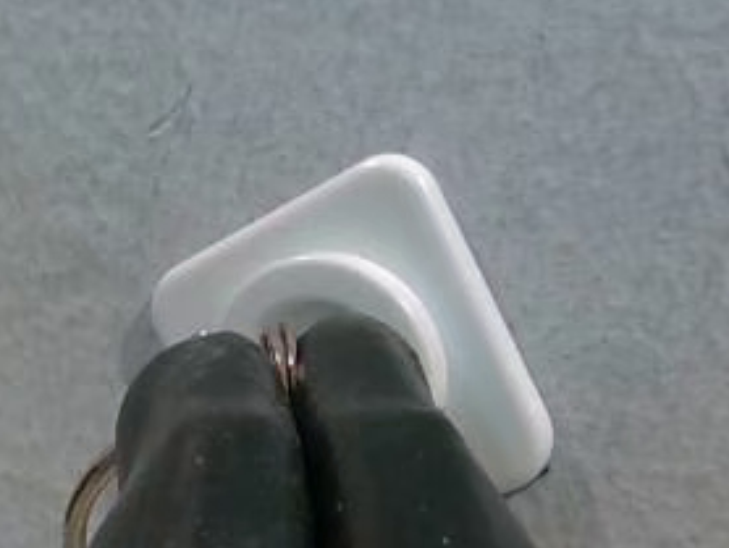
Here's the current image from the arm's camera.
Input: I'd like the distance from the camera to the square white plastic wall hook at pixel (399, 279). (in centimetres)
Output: About 12 centimetres from the camera.
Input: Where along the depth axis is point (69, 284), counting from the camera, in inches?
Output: Estimated at 6 inches.
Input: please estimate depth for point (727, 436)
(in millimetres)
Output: Looks like 116 millimetres.
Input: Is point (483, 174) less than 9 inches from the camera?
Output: yes
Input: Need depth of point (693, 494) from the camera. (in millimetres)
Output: Estimated at 118 millimetres.
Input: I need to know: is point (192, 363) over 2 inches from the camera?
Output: yes
